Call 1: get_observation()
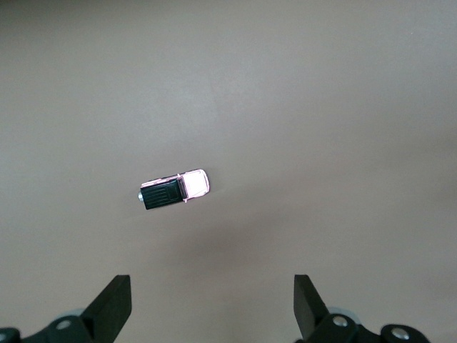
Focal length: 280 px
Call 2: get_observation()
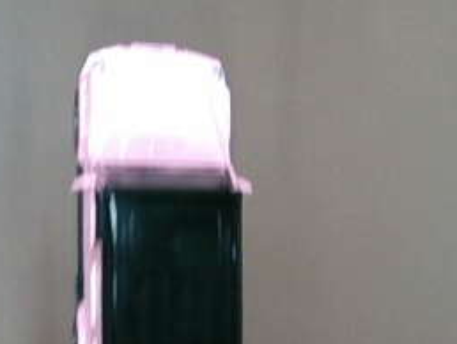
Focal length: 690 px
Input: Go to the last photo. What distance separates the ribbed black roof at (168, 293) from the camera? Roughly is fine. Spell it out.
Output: One hundred fifty-nine millimetres
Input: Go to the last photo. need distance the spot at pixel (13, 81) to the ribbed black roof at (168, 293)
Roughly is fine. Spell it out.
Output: One hundred sixteen millimetres
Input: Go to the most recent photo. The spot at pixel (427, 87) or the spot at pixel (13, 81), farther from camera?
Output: The spot at pixel (427, 87)
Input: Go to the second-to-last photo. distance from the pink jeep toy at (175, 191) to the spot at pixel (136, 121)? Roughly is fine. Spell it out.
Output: One hundred fifty-nine millimetres
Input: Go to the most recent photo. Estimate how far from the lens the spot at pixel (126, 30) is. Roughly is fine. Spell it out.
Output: Two hundred fifty millimetres
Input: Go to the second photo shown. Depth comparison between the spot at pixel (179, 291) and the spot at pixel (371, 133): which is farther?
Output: The spot at pixel (371, 133)
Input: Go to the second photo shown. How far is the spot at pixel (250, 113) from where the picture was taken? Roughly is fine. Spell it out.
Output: Two hundred sixty millimetres
